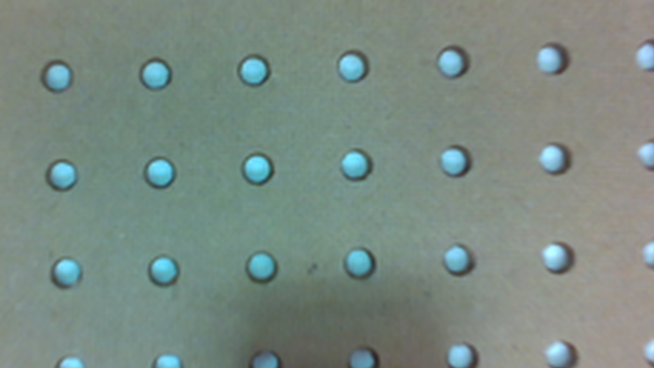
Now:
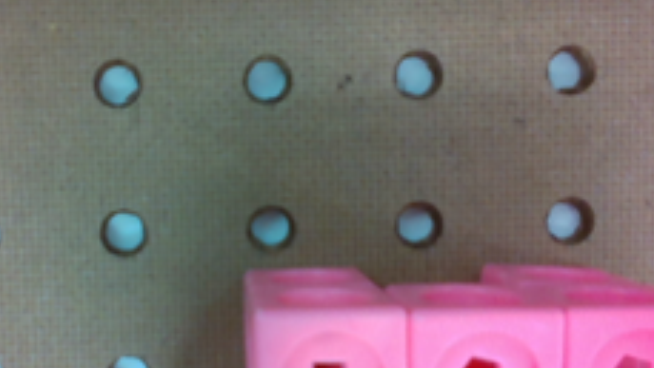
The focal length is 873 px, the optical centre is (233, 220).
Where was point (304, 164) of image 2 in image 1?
[286, 322]
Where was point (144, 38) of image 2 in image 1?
[181, 242]
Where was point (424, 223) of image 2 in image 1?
[367, 360]
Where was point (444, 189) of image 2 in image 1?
[379, 338]
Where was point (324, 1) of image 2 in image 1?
[297, 217]
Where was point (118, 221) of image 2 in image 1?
[164, 360]
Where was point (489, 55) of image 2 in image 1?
[406, 251]
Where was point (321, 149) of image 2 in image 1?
[297, 313]
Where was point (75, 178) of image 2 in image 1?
[136, 333]
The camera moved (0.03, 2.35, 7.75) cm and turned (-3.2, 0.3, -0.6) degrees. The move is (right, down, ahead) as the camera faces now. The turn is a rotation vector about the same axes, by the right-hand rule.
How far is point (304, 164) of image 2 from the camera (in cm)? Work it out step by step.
Match in image 1: (286, 322)
Lens distortion: small
With the camera's turn undone = (286, 322) rotated by (3.2, -0.3, 0.6) degrees = (280, 273)
Shift in y = 273 − 164 = 109 px
Pixels from centre = 273 − 220 = 53 px
Depth = (focal length × move down − pixels from centre × move ahead) ÷ shift = (873 × 2.35 − 53 × 7.75) ÷ 109 = (2051.55 − 410.75) ÷ 109 = 1640.8 ÷ 109 = 15.1 cm
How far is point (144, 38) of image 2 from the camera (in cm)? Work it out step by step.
Match in image 1: (181, 242)
Lens distortion: small
With the camera's turn undone = (181, 242) rotated by (3.2, -0.3, 0.6) degrees = (176, 193)
Shift in y = 193 − 38 = 155 px
Pixels from centre = 193 − 220 = -27 px
Depth = (focal length × move down − pixels from centre × move ahead) ÷ shift = (873 × 2.35 − (-27) × 7.75) ÷ 155 = (2051.55 − (-209.25)) ÷ 155 = 2260.8 ÷ 155 = 14.6 cm
